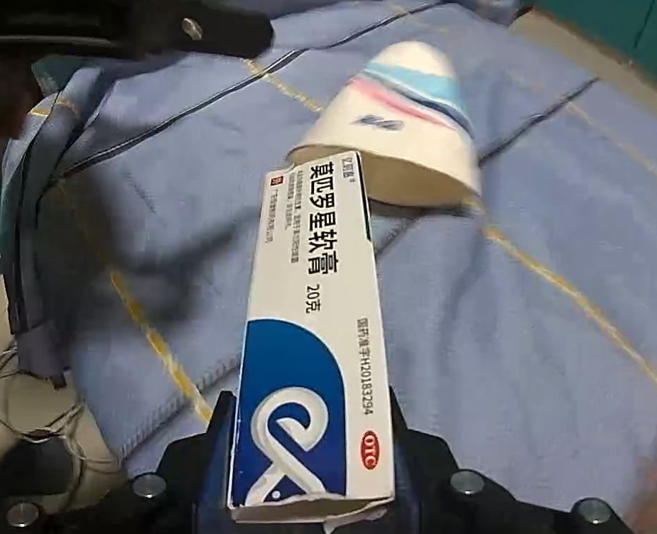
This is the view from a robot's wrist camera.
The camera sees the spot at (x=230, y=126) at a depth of 0.259 m.
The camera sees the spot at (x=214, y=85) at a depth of 0.286 m.
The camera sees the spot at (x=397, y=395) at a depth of 0.158 m.
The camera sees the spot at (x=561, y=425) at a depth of 0.147 m.
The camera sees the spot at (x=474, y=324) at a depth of 0.176 m.
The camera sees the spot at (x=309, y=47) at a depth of 0.315 m.
